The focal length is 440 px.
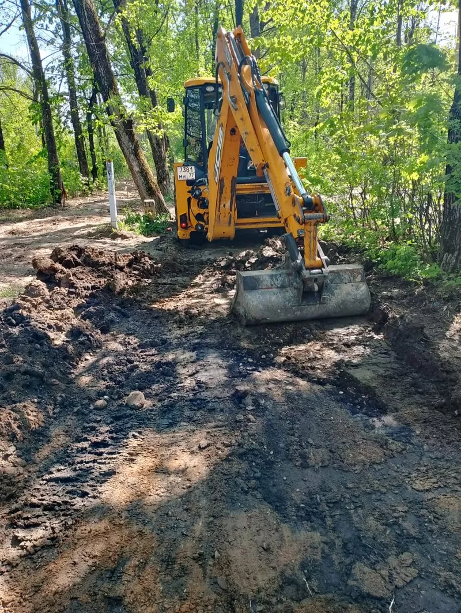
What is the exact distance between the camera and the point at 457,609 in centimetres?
192

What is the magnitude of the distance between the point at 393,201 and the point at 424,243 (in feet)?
2.93

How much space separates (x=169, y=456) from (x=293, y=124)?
1271 centimetres

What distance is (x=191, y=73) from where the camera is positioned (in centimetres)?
1727

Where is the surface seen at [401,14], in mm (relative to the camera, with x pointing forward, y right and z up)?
(7332, 2878, 4904)

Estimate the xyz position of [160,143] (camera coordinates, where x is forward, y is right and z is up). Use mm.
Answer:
(14227, -2280, 5311)

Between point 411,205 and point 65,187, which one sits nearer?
point 411,205

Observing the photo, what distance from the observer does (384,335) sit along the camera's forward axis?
4625 millimetres

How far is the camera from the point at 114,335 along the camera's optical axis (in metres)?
4.96

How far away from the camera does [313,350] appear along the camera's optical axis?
4375 mm

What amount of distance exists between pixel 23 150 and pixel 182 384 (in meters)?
18.7

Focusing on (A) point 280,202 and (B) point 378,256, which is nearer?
(A) point 280,202

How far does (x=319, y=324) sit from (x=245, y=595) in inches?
128

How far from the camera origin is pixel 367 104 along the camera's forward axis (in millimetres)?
6793

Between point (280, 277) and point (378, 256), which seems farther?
point (378, 256)

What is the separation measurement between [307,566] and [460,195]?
4057mm

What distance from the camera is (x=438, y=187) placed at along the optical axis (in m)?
5.43

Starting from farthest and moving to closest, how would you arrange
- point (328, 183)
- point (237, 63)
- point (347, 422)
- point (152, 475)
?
point (328, 183)
point (237, 63)
point (347, 422)
point (152, 475)

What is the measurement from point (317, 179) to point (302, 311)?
374 cm

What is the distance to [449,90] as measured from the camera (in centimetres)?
505

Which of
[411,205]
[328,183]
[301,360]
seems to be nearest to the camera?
[301,360]

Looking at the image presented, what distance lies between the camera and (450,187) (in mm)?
4727

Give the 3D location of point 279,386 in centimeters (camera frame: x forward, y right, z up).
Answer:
(378, 42, -69)
